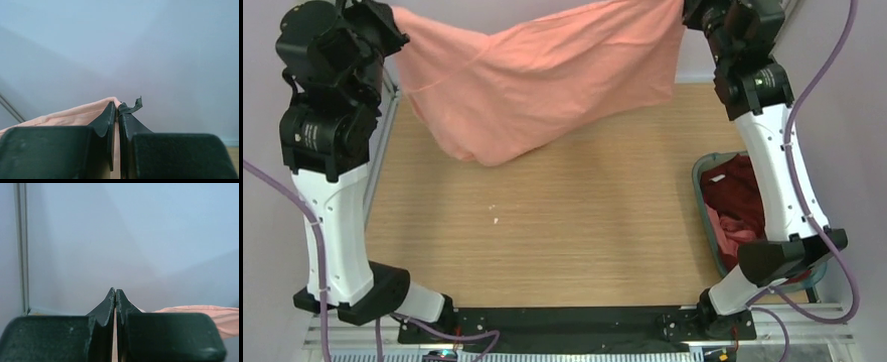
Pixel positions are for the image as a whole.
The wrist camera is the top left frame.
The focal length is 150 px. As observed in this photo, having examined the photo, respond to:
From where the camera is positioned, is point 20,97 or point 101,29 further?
point 20,97

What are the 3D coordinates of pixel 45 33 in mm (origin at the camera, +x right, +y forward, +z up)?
(-263, 513, 198)

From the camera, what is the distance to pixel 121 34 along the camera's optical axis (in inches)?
17.88

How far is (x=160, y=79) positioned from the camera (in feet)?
1.707

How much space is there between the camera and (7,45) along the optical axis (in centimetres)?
58.1

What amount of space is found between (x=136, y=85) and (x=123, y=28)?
215 millimetres

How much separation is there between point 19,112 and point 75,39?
0.653m

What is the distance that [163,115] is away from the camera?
0.623 m

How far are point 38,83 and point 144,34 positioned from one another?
52.2 cm

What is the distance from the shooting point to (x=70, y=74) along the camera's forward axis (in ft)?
1.980

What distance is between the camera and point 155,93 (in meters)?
0.564

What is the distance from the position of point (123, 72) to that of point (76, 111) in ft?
1.079

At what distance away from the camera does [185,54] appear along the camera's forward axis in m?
0.449

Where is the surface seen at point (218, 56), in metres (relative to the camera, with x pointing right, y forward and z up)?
(0.292, 0.430, 0.096)

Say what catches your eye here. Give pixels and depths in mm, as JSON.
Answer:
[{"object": "pink hem", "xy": [74, 114], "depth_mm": 240}]

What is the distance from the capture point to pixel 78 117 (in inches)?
9.55

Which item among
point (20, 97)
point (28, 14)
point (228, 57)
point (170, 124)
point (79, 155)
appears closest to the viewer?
point (79, 155)
